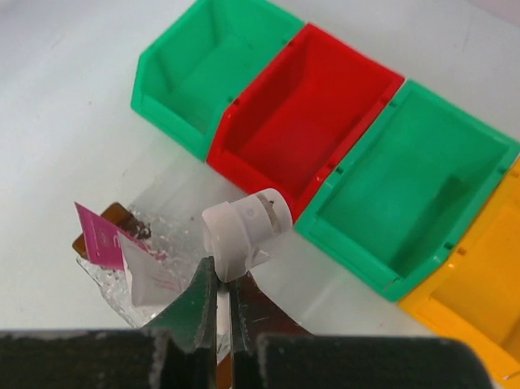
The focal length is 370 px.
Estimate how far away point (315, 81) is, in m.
0.447
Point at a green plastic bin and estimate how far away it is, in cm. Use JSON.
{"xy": [206, 60], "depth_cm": 48.7}
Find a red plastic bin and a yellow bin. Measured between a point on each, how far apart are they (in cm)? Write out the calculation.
Red plastic bin: at (289, 129), depth ≈ 44.5 cm
Yellow bin: at (469, 301), depth ≈ 36.4 cm
Offset in the image plane ≈ 25.7 cm
Depth offset = 44.5 − 36.4 = 8.1 cm
Straight-line distance = √(offset in the image plane² + depth offset²) = √(25.7² + 8.1²) = 26.9 cm
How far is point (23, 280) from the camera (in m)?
0.416
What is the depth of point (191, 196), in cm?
43.0
